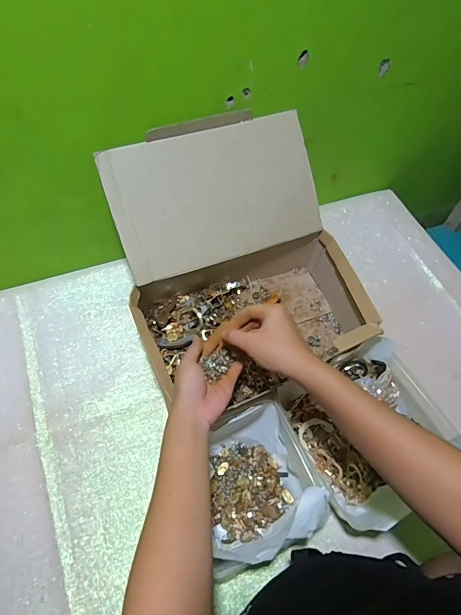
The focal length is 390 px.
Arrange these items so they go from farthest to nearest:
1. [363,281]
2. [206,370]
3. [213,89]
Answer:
1. [363,281]
2. [213,89]
3. [206,370]

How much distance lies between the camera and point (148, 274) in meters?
0.563

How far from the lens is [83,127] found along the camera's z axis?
0.502m

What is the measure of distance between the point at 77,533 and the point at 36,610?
8.3 cm

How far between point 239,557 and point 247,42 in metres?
0.603

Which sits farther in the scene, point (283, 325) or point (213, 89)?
point (213, 89)

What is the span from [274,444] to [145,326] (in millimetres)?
239

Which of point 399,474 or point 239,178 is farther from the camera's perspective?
point 239,178

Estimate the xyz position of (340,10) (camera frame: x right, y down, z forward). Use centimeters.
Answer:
(14.6, -39.7, 51.9)

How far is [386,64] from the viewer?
603mm

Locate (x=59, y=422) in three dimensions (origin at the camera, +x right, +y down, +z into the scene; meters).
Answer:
(-0.248, 0.165, 0.562)

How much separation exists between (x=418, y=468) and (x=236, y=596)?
288mm

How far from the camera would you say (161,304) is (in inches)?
24.99

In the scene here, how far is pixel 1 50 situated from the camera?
0.410m

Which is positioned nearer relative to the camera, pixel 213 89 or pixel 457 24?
pixel 213 89

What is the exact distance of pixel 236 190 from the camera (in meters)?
0.603

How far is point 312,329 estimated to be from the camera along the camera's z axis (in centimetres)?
66.3

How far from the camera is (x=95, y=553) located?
1.574 ft

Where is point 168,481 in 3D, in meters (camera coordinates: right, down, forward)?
(-0.060, 0.169, 0.378)

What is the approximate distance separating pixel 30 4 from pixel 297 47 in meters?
0.326

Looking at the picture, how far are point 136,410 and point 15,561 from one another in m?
0.223

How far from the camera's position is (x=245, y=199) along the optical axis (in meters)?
0.608

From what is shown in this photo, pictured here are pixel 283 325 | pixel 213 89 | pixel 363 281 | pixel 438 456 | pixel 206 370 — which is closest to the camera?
pixel 438 456
